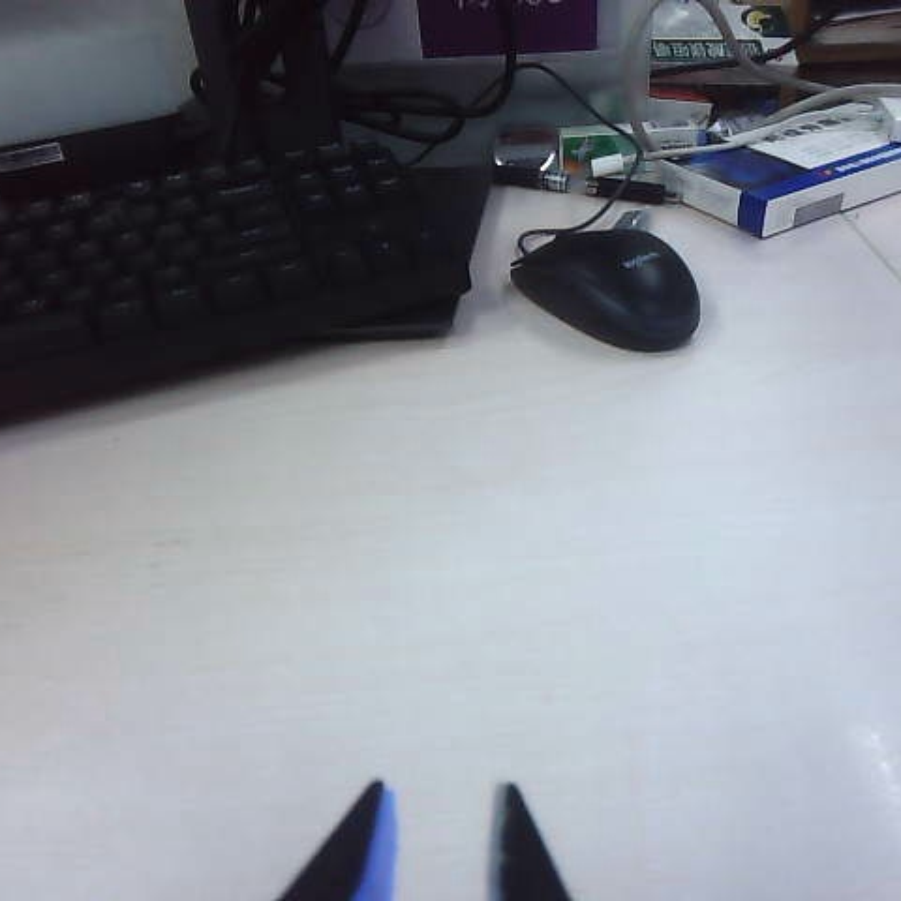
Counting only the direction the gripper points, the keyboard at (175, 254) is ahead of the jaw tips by 0.32 m.
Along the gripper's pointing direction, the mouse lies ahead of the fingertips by 0.31 m.
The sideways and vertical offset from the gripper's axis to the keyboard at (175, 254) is 0.15 m left and 0.03 m down.
